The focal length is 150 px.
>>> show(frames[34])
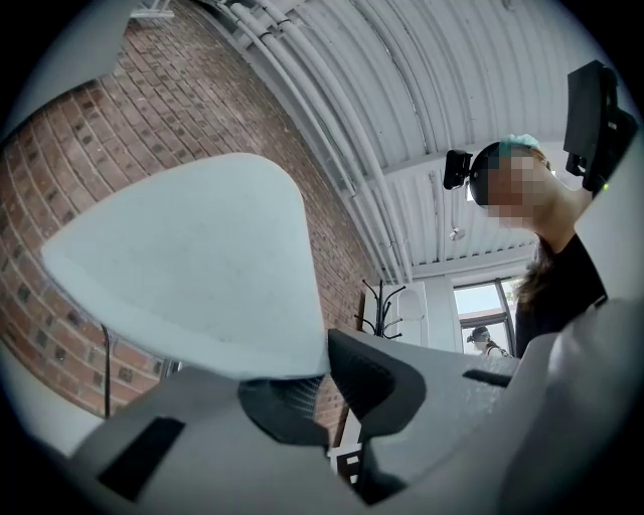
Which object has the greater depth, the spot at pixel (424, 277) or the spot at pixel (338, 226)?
The spot at pixel (424, 277), by depth.

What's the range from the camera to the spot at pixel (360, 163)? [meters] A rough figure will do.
Somewhere near 1.5 metres.

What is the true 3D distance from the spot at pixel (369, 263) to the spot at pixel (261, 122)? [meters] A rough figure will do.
Just about 1.8 metres.

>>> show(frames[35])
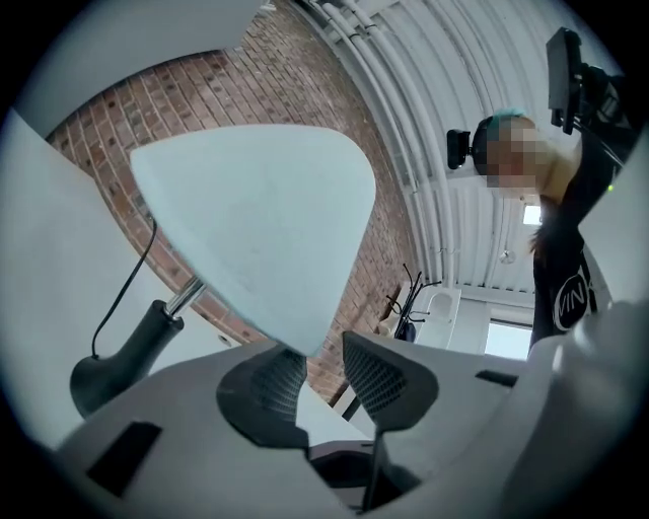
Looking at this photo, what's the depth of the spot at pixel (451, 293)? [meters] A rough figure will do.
Close to 1.1 metres.

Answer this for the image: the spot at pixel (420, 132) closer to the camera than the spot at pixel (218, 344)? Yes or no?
No.

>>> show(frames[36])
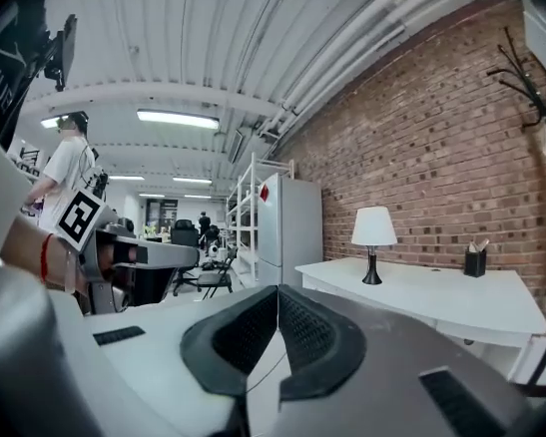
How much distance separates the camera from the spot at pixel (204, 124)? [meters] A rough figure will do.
About 1.9 metres.

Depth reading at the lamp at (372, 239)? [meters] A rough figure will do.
It's roughly 0.6 metres from the lens.

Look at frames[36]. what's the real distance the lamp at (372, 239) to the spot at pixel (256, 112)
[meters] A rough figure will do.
Looks like 2.2 metres.

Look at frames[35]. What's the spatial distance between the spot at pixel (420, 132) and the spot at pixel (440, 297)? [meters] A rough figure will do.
Best guess: 1.6 metres.

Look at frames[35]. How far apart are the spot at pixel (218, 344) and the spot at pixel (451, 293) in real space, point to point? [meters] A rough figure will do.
Straight line: 1.6 metres.

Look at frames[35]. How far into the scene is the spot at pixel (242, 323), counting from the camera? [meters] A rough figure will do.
It's about 0.5 metres away.

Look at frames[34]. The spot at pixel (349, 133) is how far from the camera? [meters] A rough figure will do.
1.2 metres or so.

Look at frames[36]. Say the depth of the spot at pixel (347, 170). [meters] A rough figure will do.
1.3 metres, roughly.

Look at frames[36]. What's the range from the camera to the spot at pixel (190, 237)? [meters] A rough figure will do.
2.4 metres or so.

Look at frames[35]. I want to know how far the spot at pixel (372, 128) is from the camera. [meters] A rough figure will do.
I'd estimate 1.1 metres.

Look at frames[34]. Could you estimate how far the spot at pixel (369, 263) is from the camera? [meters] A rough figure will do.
1.9 metres or so.

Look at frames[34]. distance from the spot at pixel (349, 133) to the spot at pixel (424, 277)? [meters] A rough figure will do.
~2.4 metres

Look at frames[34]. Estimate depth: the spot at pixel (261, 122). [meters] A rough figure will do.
Close to 0.7 metres.

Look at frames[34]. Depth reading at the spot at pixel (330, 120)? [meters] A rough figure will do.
Estimated at 0.9 metres.

